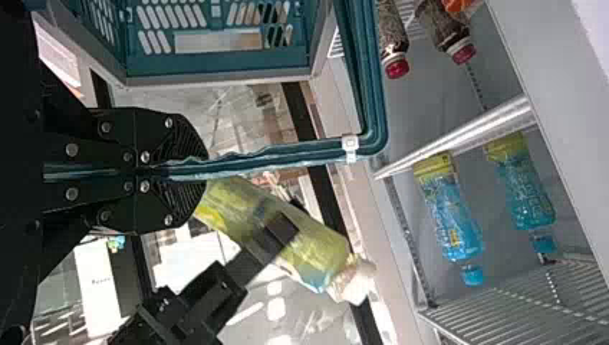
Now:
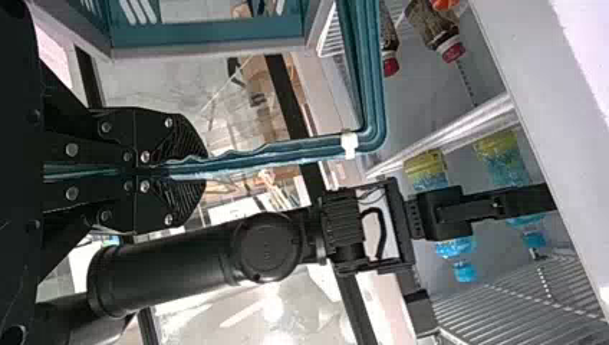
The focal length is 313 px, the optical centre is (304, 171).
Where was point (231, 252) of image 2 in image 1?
moved
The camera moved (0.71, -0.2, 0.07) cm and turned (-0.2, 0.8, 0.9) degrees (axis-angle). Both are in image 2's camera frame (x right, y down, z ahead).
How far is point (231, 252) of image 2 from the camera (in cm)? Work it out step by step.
In image 1: it moved, so can't triangulate
Estimated depth ≈ 32.2 cm
